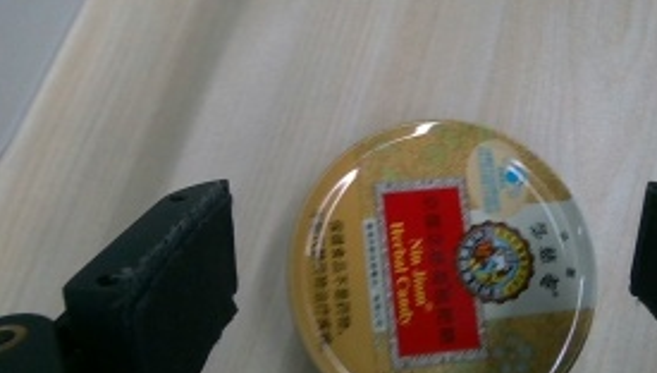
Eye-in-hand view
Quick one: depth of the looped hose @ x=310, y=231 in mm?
I can't answer that: there isn't a looped hose in the photo.
Point to a round gold tin, then give the depth in mm.
x=440, y=276, 114 mm
